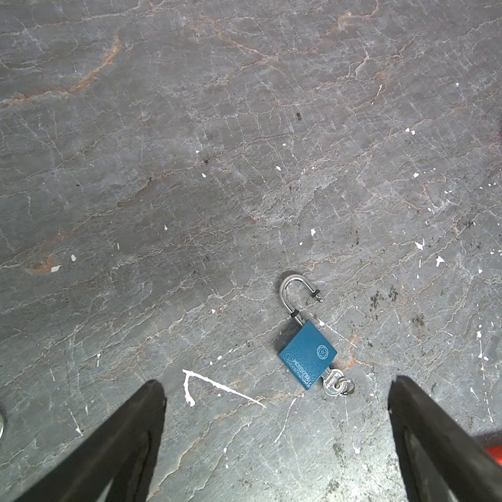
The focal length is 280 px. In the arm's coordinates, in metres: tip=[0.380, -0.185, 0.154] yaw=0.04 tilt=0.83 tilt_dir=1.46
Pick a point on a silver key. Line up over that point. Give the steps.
Silver key: pixel (336, 385)
Where the gripper would land: (247, 369)
Gap right in the picture ≈ 0.072 m
Gap up in the picture ≈ -0.012 m
Picture right, in the arm's axes = (cos(yaw), sin(yaw)) = (cos(0.04), sin(0.04)) = (0.999, 0.040)
Picture up, in the arm's axes = (-sin(yaw), cos(yaw)) = (-0.040, 0.999)
Move = gap right · picture right + gap up · picture up = 0.072 · (0.999, 0.040) + (-0.012) · (-0.040, 0.999) = (0.072, -0.009) m
Goal = tip + move = (0.380, -0.185) + (0.072, -0.009) = (0.452, -0.194) m
Distance to move = √(0.072² + (-0.009)²) = 0.073 m
Lined up already (within 0.02 m)? 0.073 ≥ 0.02, so no
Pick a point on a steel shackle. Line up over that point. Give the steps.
Steel shackle: pixel (283, 286)
Where the gripper would land: (247, 369)
Gap right in the picture ≈ 0.028 m
Gap up in the picture ≈ 0.062 m
Picture right, in the arm's axes = (cos(yaw), sin(yaw)) = (cos(0.04), sin(0.04)) = (0.999, 0.040)
Picture up, in the arm's axes = (-sin(yaw), cos(yaw)) = (-0.040, 0.999)
Move = gap right · picture right + gap up · picture up = 0.028 · (0.999, 0.040) + 0.062 · (-0.040, 0.999) = (0.025, 0.063) m
Goal = tip + move = (0.380, -0.185) + (0.025, 0.063) = (0.405, -0.122) m
Distance to move = √(0.025² + 0.063²) = 0.068 m
Lined up already (within 0.02 m)? 0.068 ≥ 0.02, so no
